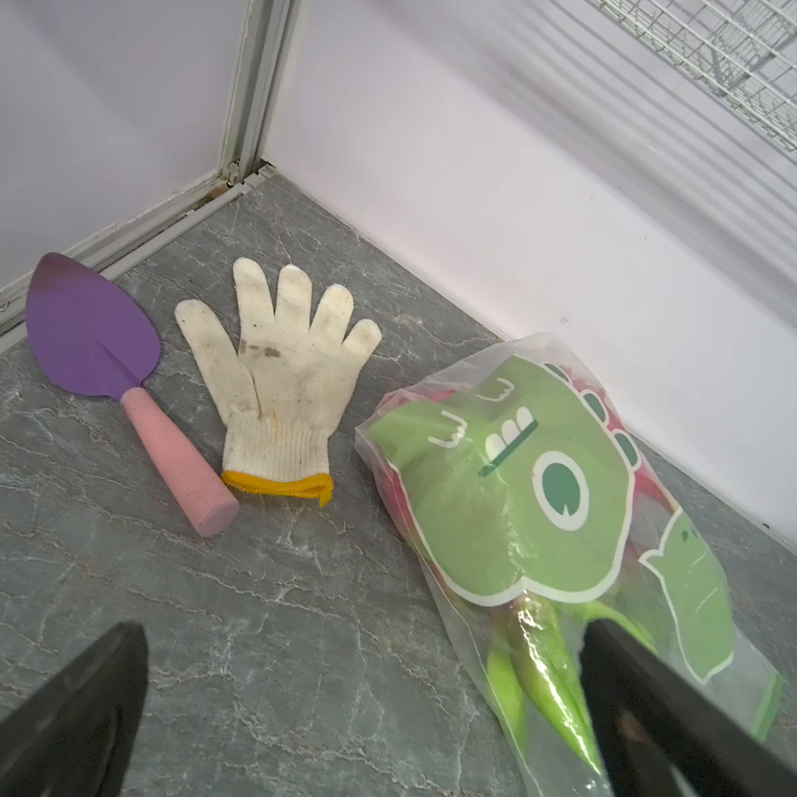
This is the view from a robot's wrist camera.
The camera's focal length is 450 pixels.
<question>Project the fingertip-to-bag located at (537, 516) vector onto the approach axis: how long is it in centimetres? Roughly is fine. Reply in plain English.</question>
<answer>I'd say 14 centimetres.</answer>
<question>What's the lateral misalignment of the bag relative to the jaws in centimetres? Roughly is fine. Reply in plain English.</question>
<answer>11 centimetres right to line up with the bag.</answer>
<question>How far apart are the jaw tips and the purple trowel in centimetres? Roughly is fine. Reply in plain English.</question>
<answer>My estimate: 28 centimetres.</answer>
<question>how far do the fingers have to go forward to get to the white glove
(Unit: centimetres) Roughly is fine. Reply in plain English.</question>
<answer>Still 24 centimetres.</answer>
<question>What left-right shift would put the TCP in line with the white glove in centimetres? Roughly is fine. Reply in plain English.</question>
<answer>6 centimetres left, approximately.</answer>
